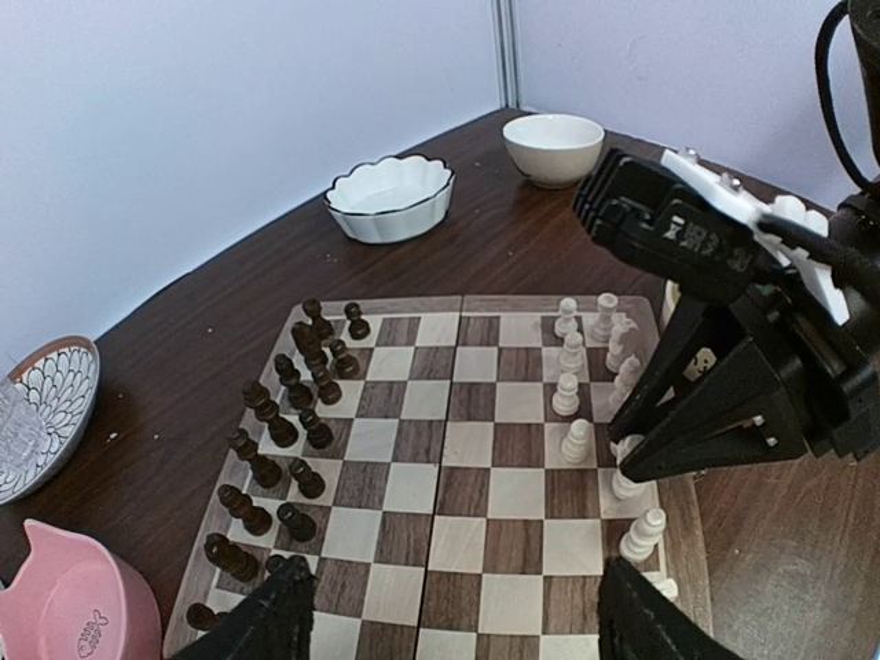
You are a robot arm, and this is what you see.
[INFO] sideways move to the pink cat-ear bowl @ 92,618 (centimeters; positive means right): -24
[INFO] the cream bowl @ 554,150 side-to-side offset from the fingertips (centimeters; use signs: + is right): 10
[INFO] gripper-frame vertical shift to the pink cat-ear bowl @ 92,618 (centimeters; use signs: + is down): 16
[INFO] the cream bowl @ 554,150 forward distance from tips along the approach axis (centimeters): 43
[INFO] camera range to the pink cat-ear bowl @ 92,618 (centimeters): 21
